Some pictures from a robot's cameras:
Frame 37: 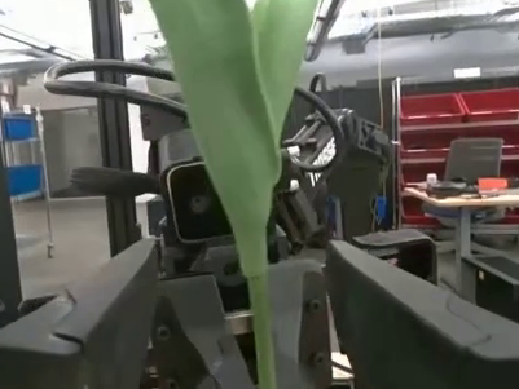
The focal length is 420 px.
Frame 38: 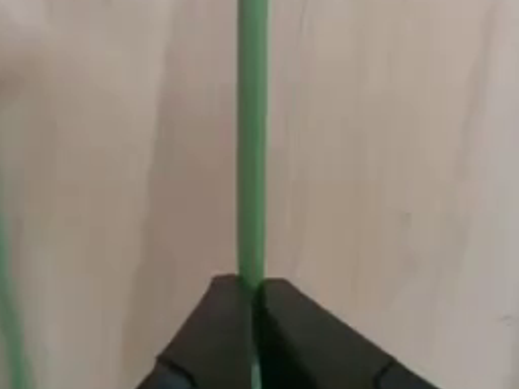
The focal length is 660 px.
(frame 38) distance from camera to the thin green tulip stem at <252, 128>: 0.2 m
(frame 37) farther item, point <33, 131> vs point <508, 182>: point <33, 131>
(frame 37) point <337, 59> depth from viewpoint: 4.6 m
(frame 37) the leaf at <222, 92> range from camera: 0.1 m
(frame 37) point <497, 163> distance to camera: 3.5 m
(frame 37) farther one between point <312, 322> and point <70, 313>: point <312, 322>
